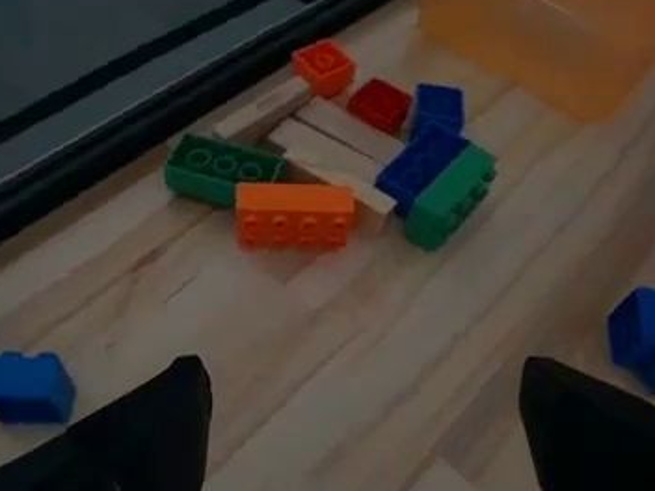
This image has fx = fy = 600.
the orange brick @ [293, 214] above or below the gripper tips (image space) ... Above
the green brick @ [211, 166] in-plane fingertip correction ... Left: 76 millimetres, then up: 0 millimetres
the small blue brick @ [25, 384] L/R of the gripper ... Left
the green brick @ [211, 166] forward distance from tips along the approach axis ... 263 millimetres
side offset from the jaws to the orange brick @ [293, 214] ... Left: 26 millimetres
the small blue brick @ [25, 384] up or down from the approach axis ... Down
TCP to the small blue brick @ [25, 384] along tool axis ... 132 millimetres
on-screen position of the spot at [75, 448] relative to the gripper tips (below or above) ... Below
